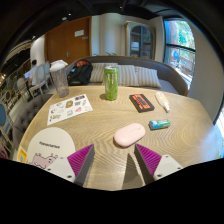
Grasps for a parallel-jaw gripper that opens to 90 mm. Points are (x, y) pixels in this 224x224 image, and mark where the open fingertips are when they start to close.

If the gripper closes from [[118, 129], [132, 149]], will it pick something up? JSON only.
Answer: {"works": true}

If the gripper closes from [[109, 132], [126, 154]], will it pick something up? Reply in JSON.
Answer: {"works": false, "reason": "slips"}

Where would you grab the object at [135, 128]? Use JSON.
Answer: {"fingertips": [[124, 125], [136, 147]]}

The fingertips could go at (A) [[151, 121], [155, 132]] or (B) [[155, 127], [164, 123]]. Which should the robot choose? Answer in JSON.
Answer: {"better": "A", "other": "too_narrow"}

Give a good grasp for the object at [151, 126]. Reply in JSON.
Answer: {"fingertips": [[160, 133], [163, 118]]}

